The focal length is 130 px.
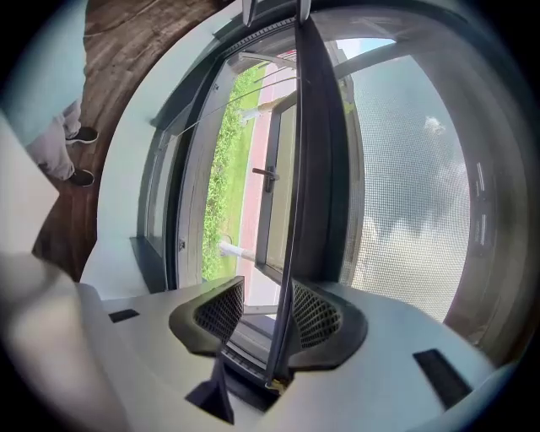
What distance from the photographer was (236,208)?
14.161 ft

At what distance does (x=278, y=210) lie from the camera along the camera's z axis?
50.5cm

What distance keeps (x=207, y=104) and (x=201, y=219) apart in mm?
340

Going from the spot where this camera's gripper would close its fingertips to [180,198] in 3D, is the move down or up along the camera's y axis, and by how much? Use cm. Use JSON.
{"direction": "up", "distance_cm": 9.0}

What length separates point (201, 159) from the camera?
31.7 centimetres

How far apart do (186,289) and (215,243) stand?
13.276 feet

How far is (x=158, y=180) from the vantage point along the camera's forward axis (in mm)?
706

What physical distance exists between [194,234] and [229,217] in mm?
3932

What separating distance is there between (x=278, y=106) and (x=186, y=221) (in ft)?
2.131

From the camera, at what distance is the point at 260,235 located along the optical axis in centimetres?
54.0

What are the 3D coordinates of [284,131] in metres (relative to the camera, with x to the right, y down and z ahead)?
(0.074, -0.383, 0.525)

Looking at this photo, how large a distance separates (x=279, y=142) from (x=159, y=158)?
0.872 m

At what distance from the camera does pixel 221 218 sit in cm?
385.0

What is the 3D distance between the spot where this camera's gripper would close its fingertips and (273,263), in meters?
0.424

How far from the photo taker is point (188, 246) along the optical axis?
31.0 cm

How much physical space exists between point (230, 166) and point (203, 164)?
411.1 centimetres

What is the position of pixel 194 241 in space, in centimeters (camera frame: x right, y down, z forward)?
(-21.2, 7.8, 33.2)

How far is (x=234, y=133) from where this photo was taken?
395.7 cm

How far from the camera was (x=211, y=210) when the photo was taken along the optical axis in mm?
3543

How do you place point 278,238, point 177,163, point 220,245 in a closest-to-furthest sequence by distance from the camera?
point 177,163, point 278,238, point 220,245

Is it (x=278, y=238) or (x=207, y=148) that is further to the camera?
(x=278, y=238)

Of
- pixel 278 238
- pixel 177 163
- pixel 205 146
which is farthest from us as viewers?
pixel 278 238

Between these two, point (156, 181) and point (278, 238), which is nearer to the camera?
point (278, 238)

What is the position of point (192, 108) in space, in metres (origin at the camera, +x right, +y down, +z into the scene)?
(-0.207, -0.290, 0.258)

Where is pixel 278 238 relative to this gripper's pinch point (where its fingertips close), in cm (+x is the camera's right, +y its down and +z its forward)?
(4.3, 4.1, 39.0)

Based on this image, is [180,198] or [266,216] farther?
[266,216]
